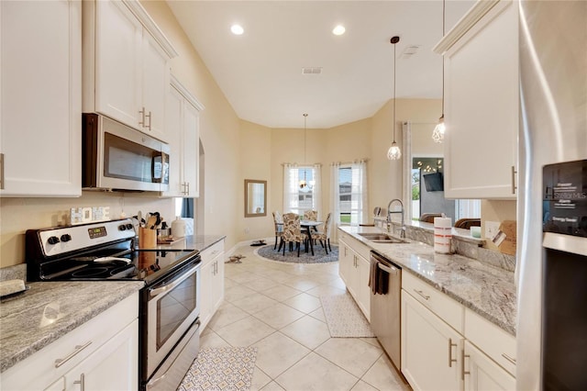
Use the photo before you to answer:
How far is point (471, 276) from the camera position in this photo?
1408 millimetres

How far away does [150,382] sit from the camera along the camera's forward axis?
1270mm

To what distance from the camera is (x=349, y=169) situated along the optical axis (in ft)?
23.0

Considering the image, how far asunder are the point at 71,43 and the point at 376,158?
5859 millimetres

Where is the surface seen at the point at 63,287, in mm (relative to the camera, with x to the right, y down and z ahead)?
(-1106, 444, 1114)

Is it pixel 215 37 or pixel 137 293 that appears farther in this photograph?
pixel 215 37

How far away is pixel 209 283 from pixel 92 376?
1417 mm

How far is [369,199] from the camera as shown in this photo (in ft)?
21.3

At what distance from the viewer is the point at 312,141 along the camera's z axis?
7520 millimetres

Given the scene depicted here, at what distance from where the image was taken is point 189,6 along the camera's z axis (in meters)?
2.78

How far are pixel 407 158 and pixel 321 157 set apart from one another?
2.78 metres

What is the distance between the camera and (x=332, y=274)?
4266 millimetres

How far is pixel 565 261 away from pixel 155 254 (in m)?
2.17

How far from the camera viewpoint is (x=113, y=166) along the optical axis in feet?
4.75

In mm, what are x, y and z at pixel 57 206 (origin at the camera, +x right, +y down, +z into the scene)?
(-1411, 63, 1383)

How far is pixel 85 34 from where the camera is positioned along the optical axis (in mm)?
1328

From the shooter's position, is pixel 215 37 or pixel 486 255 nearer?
pixel 486 255

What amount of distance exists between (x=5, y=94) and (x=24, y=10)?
0.40 meters

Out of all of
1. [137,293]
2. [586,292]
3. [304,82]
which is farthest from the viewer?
[304,82]

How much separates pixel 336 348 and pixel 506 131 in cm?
213

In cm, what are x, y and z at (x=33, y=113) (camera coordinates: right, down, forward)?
(-117, -37, 104)

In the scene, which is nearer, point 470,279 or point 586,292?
point 586,292

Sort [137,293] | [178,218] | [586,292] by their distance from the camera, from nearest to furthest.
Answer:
[586,292]
[137,293]
[178,218]
